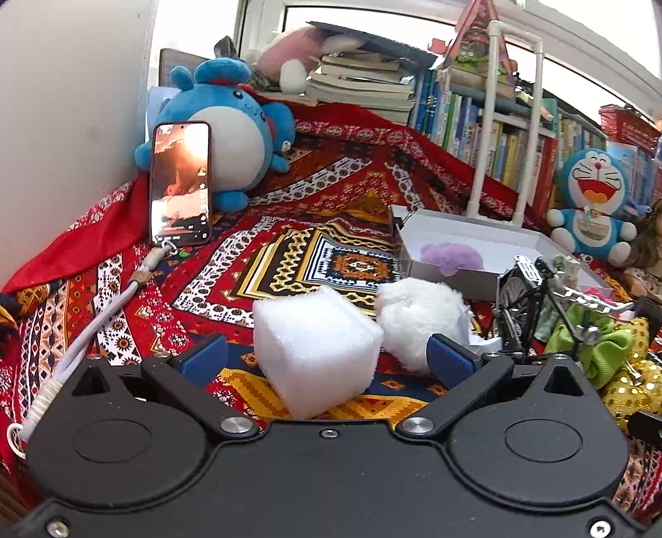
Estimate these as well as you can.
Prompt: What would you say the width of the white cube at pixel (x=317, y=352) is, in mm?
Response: About 69 millimeters.

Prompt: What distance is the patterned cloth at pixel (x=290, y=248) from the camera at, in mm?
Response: Maybe 342 millimeters.

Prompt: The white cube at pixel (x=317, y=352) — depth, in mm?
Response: About 148 millimeters from the camera.

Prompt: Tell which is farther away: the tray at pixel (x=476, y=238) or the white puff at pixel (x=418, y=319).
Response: My answer is the tray.

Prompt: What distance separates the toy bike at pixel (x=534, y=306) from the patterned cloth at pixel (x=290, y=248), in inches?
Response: It comes to 9.9 inches.

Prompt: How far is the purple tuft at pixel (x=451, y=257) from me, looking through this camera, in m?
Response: 0.307 meters, roughly.

